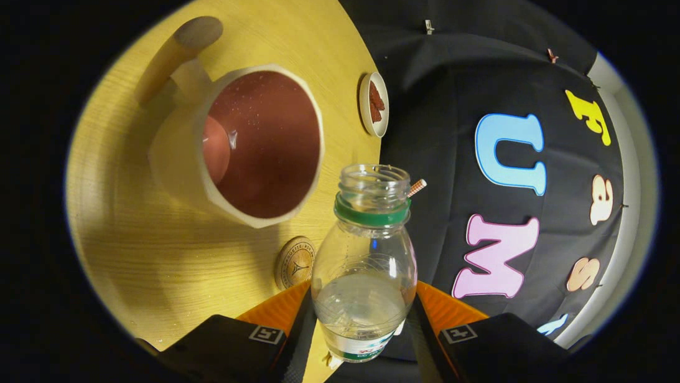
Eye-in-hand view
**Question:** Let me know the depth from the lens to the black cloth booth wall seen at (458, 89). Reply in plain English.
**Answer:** 58.7cm.

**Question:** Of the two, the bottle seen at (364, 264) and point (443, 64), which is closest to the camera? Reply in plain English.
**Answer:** The bottle seen at (364, 264), it seems.

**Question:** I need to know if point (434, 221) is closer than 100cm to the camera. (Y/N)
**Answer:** Y.

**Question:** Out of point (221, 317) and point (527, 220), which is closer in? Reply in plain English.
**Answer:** It looks like point (221, 317) is nearer.

